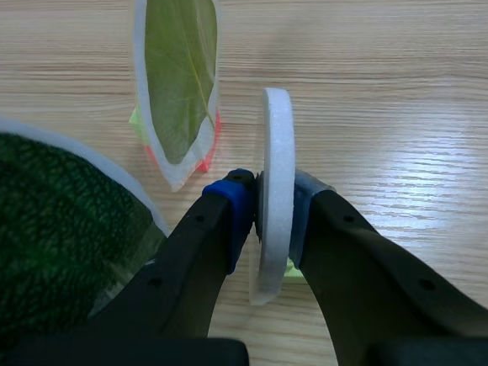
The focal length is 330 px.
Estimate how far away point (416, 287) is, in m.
0.080
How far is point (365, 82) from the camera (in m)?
0.203
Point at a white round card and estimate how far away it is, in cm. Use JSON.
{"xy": [278, 130], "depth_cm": 11.4}
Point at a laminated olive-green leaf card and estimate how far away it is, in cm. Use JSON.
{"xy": [177, 63], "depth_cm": 11.6}
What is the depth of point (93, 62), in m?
0.236
